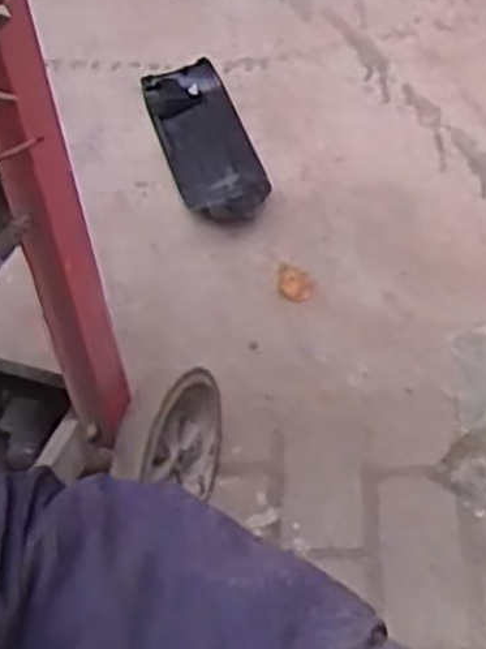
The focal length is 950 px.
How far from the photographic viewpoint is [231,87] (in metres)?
1.410

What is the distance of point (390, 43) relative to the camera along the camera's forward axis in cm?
142.3

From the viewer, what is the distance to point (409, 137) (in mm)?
1319

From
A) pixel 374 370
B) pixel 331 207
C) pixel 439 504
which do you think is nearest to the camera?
pixel 439 504

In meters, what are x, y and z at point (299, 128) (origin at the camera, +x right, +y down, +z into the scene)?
(0.081, -0.283, 1.354)

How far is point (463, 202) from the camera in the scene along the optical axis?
1253 mm

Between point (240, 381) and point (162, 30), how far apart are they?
0.644m

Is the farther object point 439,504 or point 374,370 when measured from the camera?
point 374,370

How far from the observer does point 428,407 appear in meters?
1.116

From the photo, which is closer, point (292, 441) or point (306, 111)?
point (292, 441)

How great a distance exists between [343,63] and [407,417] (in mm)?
584

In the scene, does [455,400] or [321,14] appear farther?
[321,14]

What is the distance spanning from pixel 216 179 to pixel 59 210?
54.5 centimetres

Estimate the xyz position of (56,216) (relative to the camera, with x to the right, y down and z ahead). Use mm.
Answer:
(-155, -90, 797)

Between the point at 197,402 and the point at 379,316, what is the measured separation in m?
0.302

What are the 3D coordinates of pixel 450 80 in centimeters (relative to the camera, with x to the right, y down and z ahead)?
(30.5, -35.9, 136.1)

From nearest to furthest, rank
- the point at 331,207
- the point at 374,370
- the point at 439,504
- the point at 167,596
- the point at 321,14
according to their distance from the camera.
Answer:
the point at 167,596 → the point at 439,504 → the point at 374,370 → the point at 331,207 → the point at 321,14

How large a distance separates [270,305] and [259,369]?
0.091 m

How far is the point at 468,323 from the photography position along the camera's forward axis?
116.7 centimetres

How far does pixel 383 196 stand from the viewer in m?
1.271

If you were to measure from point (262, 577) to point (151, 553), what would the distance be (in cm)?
4.2

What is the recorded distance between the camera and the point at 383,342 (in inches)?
46.06

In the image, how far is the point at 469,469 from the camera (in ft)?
3.475
